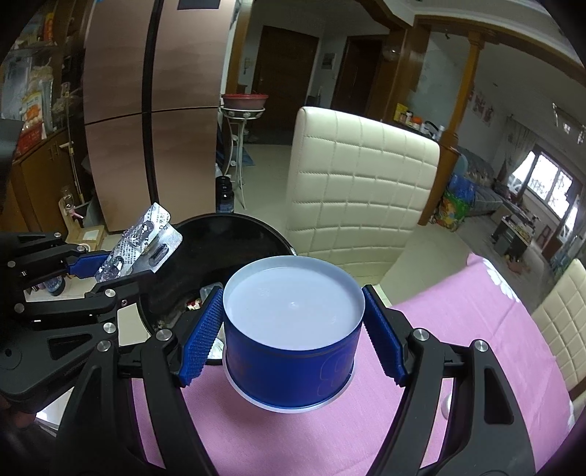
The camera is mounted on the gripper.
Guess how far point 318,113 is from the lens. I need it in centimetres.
36.0 centimetres.
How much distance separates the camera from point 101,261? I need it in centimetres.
11.8 centimetres.
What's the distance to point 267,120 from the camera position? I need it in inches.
144.1 inches.
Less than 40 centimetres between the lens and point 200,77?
No.
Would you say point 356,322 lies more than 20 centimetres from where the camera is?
No.
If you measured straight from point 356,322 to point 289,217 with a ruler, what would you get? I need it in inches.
14.5 inches.
